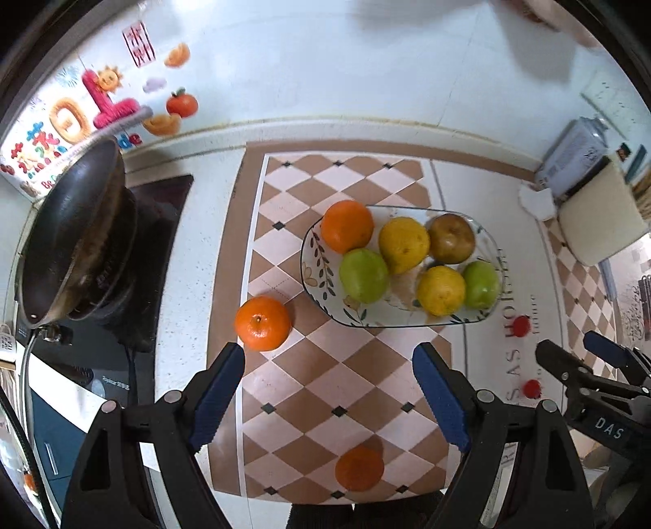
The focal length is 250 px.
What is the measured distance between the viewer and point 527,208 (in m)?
0.353

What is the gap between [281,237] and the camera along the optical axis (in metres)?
0.334

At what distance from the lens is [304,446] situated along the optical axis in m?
0.247

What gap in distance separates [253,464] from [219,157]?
19.24 inches

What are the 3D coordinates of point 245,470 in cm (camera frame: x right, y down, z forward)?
(-10.2, 24.4, 23.2)

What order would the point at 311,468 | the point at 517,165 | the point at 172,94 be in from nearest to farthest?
1. the point at 311,468
2. the point at 172,94
3. the point at 517,165

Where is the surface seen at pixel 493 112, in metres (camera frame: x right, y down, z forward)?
(0.297, -0.291, 0.297)

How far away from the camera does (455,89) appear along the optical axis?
0.275m

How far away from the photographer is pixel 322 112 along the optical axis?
1.150ft

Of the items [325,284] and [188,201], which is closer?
[325,284]

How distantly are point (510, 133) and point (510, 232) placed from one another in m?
0.208

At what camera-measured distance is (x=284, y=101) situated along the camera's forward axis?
0.325 meters

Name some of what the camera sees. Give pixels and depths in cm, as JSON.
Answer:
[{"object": "plate", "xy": [317, 281], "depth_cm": 29.6}, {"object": "loose orange", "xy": [263, 322], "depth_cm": 25.0}]

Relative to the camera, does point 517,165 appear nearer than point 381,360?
No

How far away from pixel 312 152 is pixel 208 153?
7.97 inches

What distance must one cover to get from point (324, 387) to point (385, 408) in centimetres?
7.8

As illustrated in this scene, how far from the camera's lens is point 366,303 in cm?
27.5

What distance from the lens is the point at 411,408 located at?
0.260m
